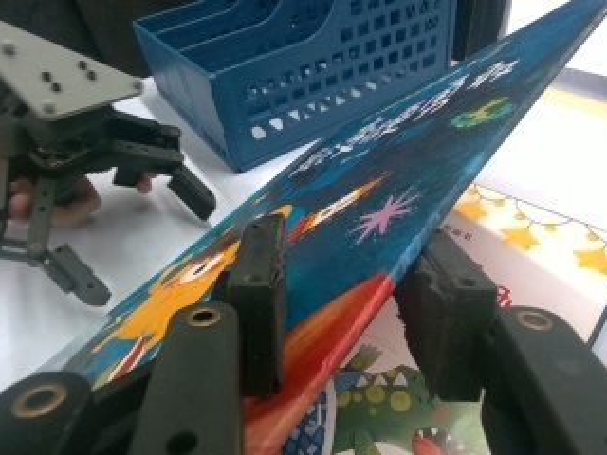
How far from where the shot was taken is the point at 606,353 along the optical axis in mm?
199

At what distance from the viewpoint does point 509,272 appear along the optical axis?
23.9 centimetres

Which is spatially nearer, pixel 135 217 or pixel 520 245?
pixel 520 245

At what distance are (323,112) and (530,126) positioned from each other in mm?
182

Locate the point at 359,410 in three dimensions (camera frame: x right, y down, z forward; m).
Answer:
(0.026, 0.084, 0.188)

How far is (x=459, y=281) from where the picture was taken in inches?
2.93

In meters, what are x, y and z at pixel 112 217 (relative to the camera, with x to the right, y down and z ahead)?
(-0.159, -0.009, 0.344)

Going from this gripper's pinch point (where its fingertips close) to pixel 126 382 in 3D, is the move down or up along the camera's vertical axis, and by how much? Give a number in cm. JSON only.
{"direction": "down", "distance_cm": 1.8}

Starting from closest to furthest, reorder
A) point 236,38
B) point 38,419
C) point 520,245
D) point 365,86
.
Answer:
point 38,419 < point 520,245 < point 365,86 < point 236,38

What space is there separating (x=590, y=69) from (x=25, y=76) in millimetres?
2018

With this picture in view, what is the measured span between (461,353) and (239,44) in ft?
1.50

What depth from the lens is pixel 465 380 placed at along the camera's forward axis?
3.01 inches

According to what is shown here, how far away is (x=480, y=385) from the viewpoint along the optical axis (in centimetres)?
7.6

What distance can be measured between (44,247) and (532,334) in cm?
24.7

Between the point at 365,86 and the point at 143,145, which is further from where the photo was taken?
the point at 365,86

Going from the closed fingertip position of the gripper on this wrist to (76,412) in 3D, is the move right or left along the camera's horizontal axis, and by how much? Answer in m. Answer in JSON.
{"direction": "left", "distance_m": 0.039}

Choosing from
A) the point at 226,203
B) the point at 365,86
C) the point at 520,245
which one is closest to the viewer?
the point at 520,245

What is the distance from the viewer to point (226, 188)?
1.159 feet

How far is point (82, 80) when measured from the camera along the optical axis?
8.97 inches

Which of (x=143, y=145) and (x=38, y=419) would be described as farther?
(x=143, y=145)

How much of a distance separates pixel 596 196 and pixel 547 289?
0.10 meters

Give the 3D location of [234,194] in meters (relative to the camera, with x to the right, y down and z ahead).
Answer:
(-0.058, -0.028, 0.345)

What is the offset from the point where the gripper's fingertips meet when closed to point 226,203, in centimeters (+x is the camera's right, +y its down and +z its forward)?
(-7.2, -2.6, 22.6)

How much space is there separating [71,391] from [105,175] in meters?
0.39

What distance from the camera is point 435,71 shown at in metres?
0.43

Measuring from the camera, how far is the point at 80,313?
0.883 ft

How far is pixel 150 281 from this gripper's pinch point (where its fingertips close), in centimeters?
18.8
